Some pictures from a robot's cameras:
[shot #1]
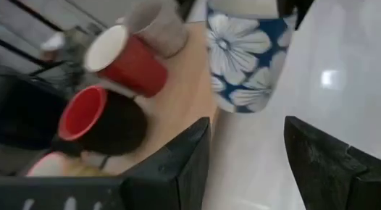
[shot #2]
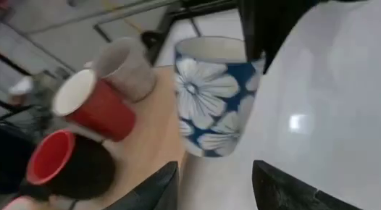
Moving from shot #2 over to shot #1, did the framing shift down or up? down
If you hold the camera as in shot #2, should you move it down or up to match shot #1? down
